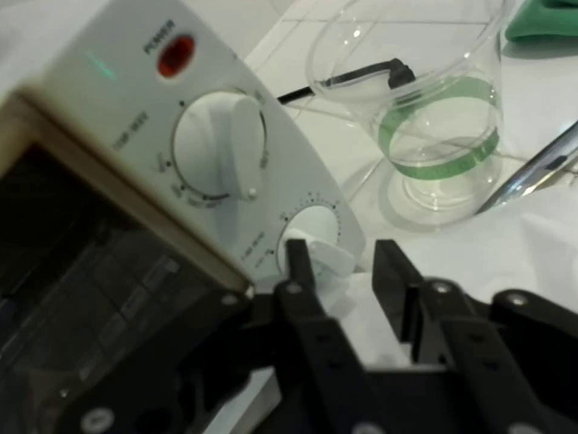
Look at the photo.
front-most of the surface at x=191, y=225, the surface at x=406, y=330: the surface at x=406, y=330
nearer of the surface at x=496, y=161 and the surface at x=483, y=418: the surface at x=483, y=418
camera-to-surface at x=386, y=248 distance: 16.0 cm
which farther the surface at x=138, y=405 or the surface at x=288, y=46: the surface at x=288, y=46
